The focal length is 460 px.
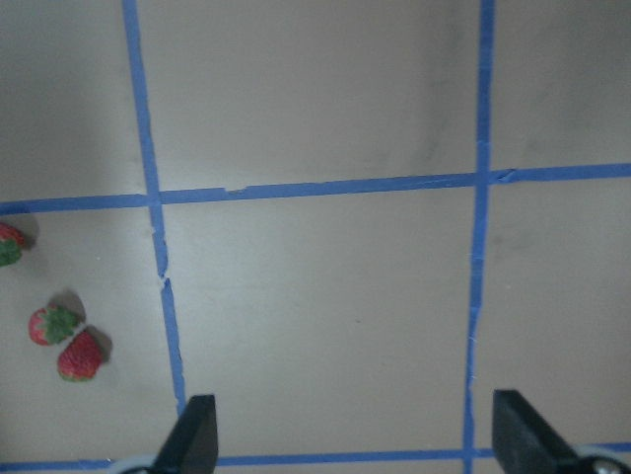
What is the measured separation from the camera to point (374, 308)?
1.199ft

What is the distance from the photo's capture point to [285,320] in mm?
370

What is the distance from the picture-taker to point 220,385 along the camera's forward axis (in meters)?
0.39

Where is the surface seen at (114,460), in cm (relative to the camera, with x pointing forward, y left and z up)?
(40.9, 18.1, -19.9)

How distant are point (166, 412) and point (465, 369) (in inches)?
10.10

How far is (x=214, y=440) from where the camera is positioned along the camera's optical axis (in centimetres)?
14.4

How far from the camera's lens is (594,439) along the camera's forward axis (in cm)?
39.1

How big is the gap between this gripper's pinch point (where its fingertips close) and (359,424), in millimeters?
255

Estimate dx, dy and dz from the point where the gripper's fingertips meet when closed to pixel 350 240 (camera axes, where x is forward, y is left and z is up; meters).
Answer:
(0.191, -0.014, 0.056)

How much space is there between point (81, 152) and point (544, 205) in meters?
0.35

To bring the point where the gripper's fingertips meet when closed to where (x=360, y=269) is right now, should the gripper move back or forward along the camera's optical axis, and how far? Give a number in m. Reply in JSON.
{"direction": "forward", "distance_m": 0.197}

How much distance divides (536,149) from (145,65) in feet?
0.94

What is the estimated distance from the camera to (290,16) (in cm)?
31.2

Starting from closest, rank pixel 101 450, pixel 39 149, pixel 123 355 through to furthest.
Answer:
pixel 39 149, pixel 123 355, pixel 101 450

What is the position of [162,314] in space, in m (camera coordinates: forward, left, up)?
(0.371, 0.125, -0.062)

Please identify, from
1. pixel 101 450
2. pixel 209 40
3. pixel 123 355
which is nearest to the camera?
pixel 209 40

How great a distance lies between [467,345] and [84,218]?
0.32m

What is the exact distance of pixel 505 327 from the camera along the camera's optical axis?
0.37 m

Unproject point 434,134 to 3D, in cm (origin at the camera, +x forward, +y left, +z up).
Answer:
(33.0, -8.4, 7.4)

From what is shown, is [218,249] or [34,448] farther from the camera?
[34,448]

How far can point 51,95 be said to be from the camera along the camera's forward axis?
32.9 cm

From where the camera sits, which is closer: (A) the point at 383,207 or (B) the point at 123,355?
(A) the point at 383,207

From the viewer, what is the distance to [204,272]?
36.1cm

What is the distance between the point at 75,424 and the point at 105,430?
26 millimetres

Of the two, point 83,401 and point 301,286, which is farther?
point 83,401

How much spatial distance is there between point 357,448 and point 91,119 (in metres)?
0.34

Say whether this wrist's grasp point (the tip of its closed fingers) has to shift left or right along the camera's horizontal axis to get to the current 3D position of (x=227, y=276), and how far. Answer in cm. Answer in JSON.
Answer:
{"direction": "left", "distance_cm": 8.3}
